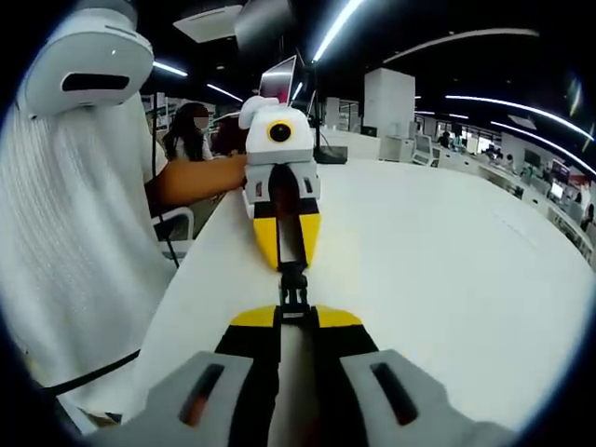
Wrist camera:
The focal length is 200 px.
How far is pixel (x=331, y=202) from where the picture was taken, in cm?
30.6 cm.
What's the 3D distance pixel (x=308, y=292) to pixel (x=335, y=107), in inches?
260.5 in
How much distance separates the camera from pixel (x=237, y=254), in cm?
Its depth is about 18.9 cm.
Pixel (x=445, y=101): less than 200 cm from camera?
nope
